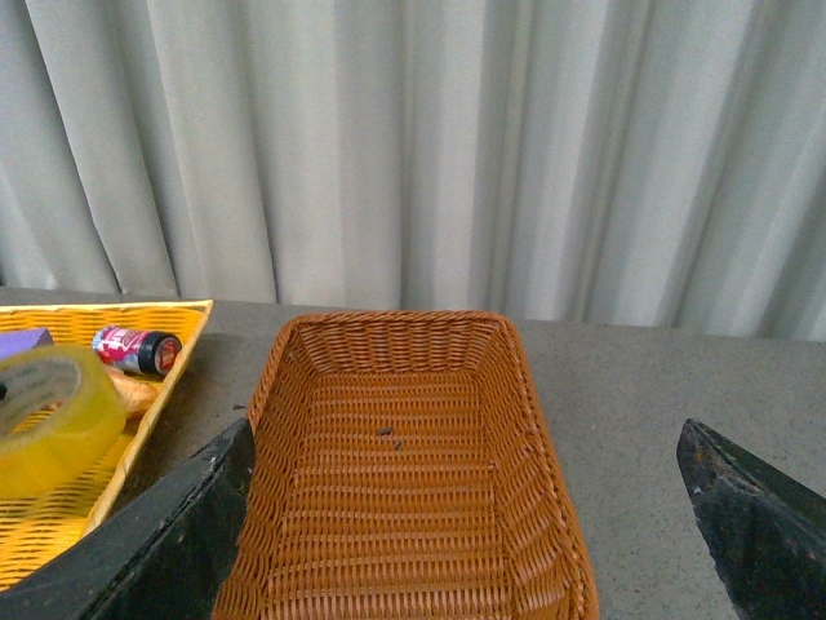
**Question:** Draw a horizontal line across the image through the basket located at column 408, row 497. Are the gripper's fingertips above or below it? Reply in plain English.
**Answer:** In the image, the gripper's fingertips are above the basket located at column 408, row 497.

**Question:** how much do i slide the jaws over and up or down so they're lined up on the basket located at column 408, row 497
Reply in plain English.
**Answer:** 13 mm to the left and 262 mm down.

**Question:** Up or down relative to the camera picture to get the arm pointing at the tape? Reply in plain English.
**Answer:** Down, toward the tape.

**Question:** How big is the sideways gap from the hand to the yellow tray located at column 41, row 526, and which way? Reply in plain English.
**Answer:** Roughly 294 mm to the left for the yellow tray.

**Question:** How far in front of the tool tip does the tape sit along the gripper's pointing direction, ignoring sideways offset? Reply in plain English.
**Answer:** 191 mm.

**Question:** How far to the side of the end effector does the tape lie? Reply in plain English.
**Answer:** Probably 273 mm to the left.

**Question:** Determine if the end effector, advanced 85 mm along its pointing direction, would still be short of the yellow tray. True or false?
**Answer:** True.

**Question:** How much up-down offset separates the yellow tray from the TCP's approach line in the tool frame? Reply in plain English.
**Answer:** Nudge it 265 mm down.

